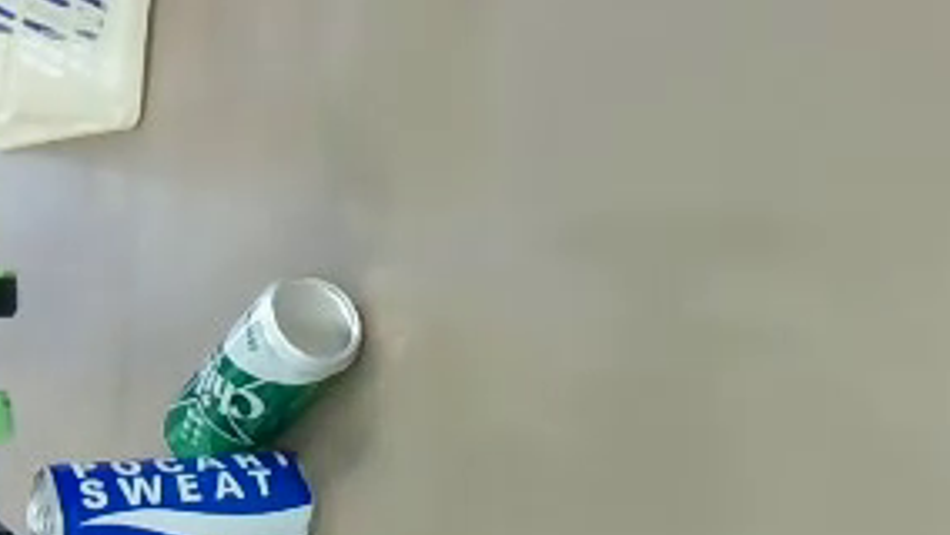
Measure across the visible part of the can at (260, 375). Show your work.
True size: about 4.4 cm
Endpoints: (225, 342), (298, 410)
Size in pixels = sqrt((298 - 225)^2 + (410 - 342)^2) = 100 px
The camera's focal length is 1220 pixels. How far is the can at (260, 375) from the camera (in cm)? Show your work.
Distance = focal length * true size / size in pixels = 1220 * 4.4 / 100 = 53.7 cm
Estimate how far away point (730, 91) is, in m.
0.356
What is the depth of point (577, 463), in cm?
41.5
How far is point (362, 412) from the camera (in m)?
0.526
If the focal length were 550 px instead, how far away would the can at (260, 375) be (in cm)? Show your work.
Distance = focal length * true size / size in pixels = 550 * 4.4 / 100 = 24.2 cm
